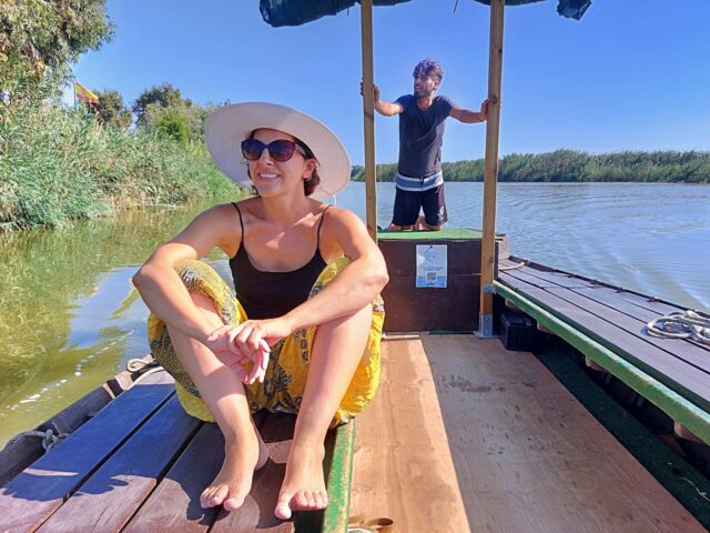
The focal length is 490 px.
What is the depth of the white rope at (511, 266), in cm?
394.7
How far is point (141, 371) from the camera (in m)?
2.541
